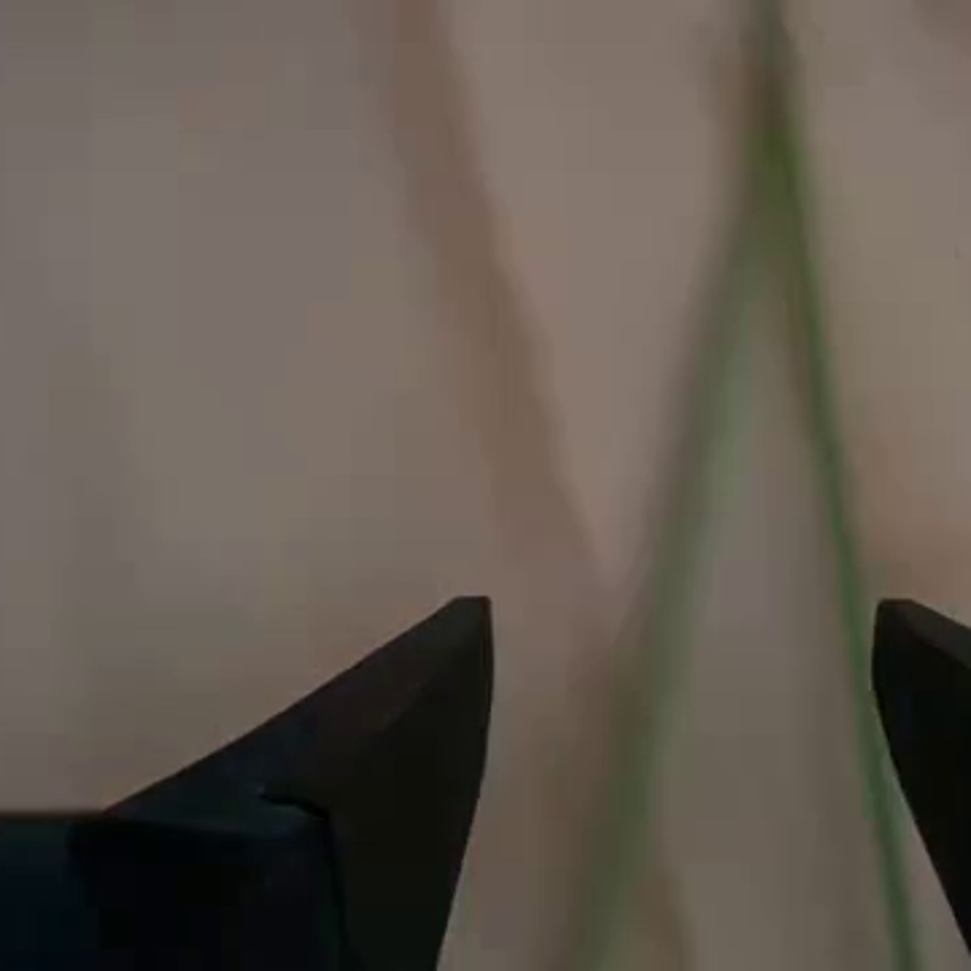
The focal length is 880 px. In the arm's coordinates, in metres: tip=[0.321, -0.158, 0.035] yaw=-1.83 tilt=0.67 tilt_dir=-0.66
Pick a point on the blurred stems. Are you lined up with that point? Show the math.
Blurred stems: at (697, 540)
Where the gripper would land if lowered straight down: (613, 664)
Gap right in the picture ≈ 0.015 m
Gap up in the picture ≈ 0.021 m
Picture right, in the arm's axes = (cos(yaw), sin(yaw)) = (cos(-1.83), sin(-1.83)) = (-0.256, -0.967)
Picture up, in the arm's axes = (-sin(yaw), cos(yaw)) = (0.967, -0.256)
Move = gap right · picture right + gap up · picture up = 0.015 · (-0.256, -0.967) + 0.021 · (0.967, -0.256) = (0.016, -0.020) m
Goal = tip + move = (0.321, -0.158) + (0.016, -0.020) = (0.337, -0.178) m
Distance to move = √(0.016² + (-0.020)²) = 0.026 m
Lined up (within 0.02 m)? 0.026 ≥ 0.02, so no
